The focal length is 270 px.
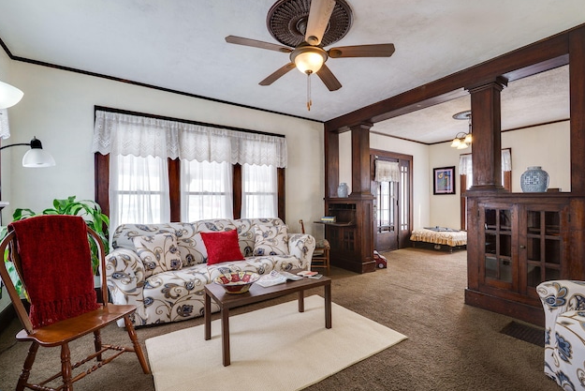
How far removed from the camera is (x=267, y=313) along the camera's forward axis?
273 cm

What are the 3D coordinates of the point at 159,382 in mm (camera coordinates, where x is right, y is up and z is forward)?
(-858, -1204, 1712)

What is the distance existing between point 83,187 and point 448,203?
737 centimetres

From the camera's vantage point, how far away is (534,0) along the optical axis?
1.99 metres

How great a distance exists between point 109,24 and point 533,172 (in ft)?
13.5

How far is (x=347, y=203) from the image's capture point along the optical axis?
4.54 meters

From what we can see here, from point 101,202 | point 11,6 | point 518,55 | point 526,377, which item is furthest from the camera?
point 101,202

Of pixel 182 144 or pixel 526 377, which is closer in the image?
pixel 526 377

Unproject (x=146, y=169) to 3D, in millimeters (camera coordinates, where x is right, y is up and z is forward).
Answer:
(-1896, 339, 3465)

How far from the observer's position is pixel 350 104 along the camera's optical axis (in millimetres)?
4159

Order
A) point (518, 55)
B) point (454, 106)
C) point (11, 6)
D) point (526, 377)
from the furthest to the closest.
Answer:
1. point (454, 106)
2. point (518, 55)
3. point (11, 6)
4. point (526, 377)

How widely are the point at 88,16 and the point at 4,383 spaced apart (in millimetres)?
2707

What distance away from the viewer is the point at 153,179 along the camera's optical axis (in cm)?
351

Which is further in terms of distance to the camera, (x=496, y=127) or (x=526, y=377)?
(x=496, y=127)

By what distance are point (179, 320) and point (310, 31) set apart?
2748 millimetres

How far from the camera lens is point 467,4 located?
203 cm

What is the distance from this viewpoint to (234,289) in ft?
6.65

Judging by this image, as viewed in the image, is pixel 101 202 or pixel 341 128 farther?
pixel 341 128

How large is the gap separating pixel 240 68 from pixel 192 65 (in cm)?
52

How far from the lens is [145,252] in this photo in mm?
2799

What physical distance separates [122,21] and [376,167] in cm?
499

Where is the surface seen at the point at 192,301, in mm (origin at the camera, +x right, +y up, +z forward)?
(-995, -1053, 2638)

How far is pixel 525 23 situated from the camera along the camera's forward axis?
2254 millimetres
